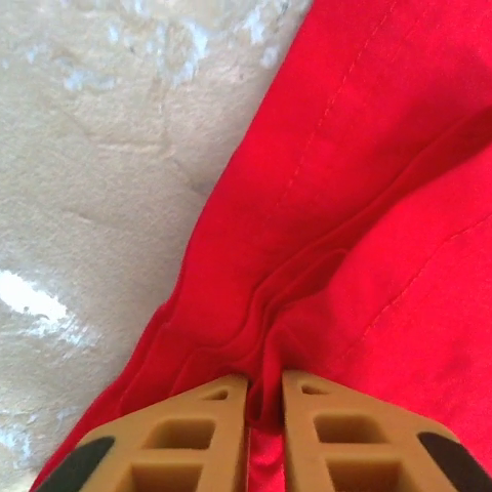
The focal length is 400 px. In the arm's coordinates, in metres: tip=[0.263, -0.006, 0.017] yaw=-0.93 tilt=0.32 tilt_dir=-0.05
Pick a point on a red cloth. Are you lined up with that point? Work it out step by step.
Red cloth: at (285, 297)
Where the gripper would land: (262, 389)
Error right in the image ≈ 0.005 m
Error up in the image ≈ 0.023 m
Image right, in the arm's axes = (cos(yaw), sin(yaw)) = (cos(-0.93), sin(-0.93)) = (0.598, -0.802)
Image up, in the arm's axes = (-sin(yaw), cos(yaw)) = (0.802, 0.598)
Move = error right × image right + error up × image up = 0.005 × (0.598, -0.802) + 0.023 × (0.802, 0.598) = (0.021, 0.010) m
New position = tip + move = (0.263, -0.006) + (0.021, 0.010) = (0.284, 0.004) m
Length of the move = √(0.021² + 0.010²) = 0.023 m
Lined up (within 0.02 m)? 0.023 ≥ 0.02, so no
